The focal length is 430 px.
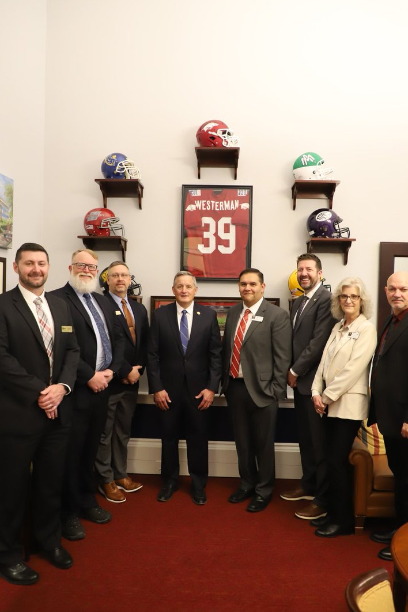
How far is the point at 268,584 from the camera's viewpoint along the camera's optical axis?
2378 mm

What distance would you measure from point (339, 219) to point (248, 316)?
4.01ft

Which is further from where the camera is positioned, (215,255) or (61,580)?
(215,255)

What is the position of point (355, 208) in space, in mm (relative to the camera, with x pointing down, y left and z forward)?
(-893, -1399, 3969)

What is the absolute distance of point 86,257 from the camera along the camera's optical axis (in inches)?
114

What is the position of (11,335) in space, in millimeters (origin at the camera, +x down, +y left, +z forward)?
(159, 1026, 2316)

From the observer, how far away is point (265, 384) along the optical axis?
10.7 ft

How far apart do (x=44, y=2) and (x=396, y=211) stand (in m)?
3.77

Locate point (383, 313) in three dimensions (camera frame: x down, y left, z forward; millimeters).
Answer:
(67, -1656, 3957)

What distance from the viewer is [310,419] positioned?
10.3 feet

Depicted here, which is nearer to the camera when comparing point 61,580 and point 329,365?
point 61,580

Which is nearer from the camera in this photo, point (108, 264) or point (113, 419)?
point (113, 419)

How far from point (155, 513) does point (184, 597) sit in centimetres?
98

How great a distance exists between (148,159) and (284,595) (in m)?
3.54

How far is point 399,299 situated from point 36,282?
212 cm

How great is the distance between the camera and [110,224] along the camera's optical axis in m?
3.84

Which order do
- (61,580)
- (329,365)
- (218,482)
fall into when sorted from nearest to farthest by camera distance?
1. (61,580)
2. (329,365)
3. (218,482)

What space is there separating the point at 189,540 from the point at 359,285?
2.02 meters

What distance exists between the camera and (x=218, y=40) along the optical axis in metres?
4.04

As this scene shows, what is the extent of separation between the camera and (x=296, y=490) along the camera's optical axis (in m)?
3.50

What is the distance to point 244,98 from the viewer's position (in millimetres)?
4017

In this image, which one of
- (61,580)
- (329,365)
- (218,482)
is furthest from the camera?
(218,482)

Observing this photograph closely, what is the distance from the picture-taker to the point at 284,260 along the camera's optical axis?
399 cm
